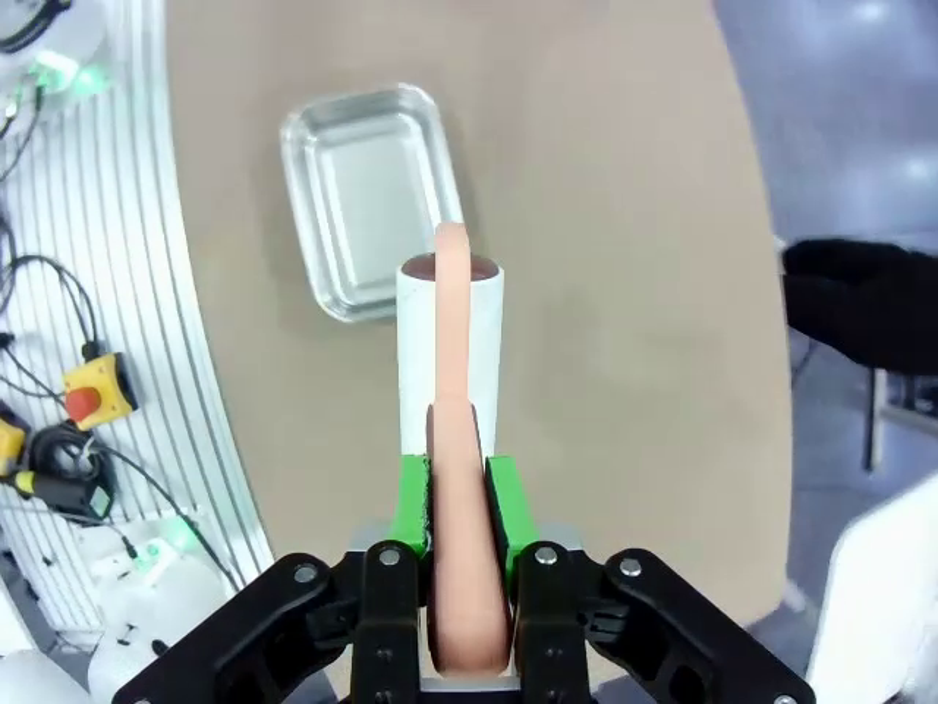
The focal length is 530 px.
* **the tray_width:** 14 cm
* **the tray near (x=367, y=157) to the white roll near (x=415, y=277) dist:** 31 cm
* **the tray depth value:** 46 cm
